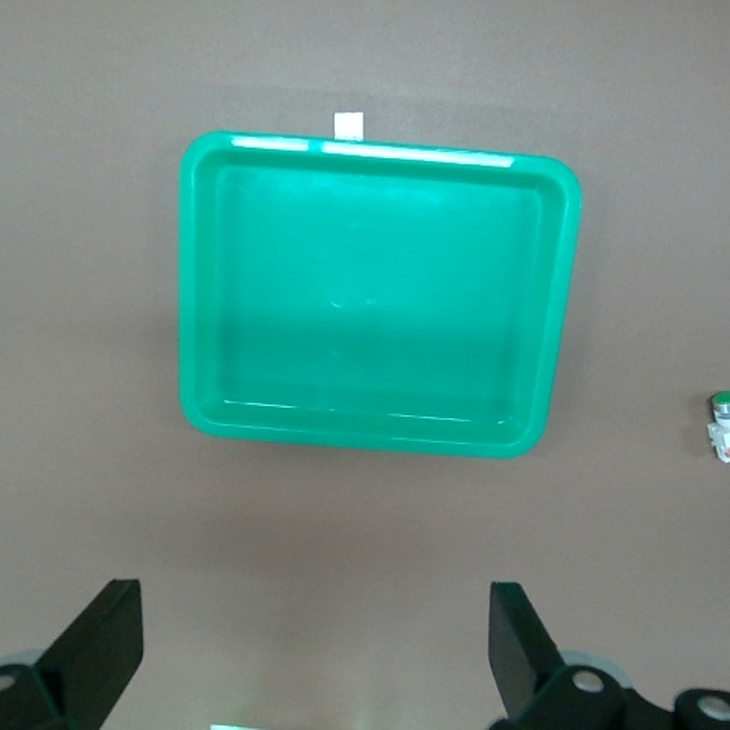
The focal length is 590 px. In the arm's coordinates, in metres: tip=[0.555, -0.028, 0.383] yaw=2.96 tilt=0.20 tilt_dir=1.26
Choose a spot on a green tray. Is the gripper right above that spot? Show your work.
Green tray: at (380, 148)
Spot straight below the gripper: (353, 318)
Gap right in the image: about 0.025 m
Gap up in the image: about 0.144 m
Image right, in the arm's axes = (cos(yaw), sin(yaw)) = (cos(2.96), sin(2.96)) = (-0.984, 0.181)
Image up, in the arm's axes = (-sin(yaw), cos(yaw)) = (-0.181, -0.984)
Move = gap right * image right + gap up * image up = 0.025 * (-0.984, 0.181) + 0.144 * (-0.181, -0.984) = (-0.051, -0.137) m
New position = tip + move = (0.555, -0.028) + (-0.051, -0.137) = (0.504, -0.165) m
Distance to move = sqrt((-0.051)^2 + (-0.137)^2) = 0.146 m
Lined up (within 0.02 m)? 0.146 >= 0.02, so no
